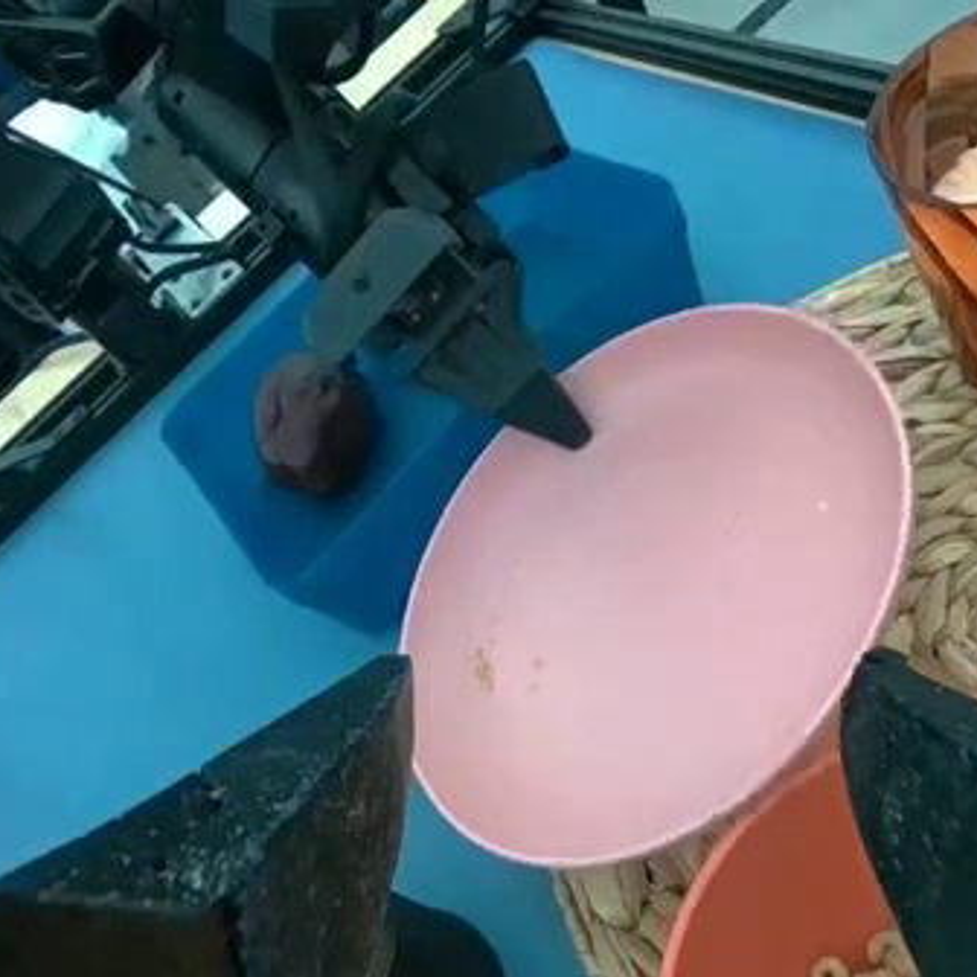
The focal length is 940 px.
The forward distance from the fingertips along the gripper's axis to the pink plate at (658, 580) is 19.2 cm.
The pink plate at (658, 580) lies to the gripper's right.
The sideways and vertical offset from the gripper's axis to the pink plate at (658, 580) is 3.2 cm to the right and 7.1 cm down.
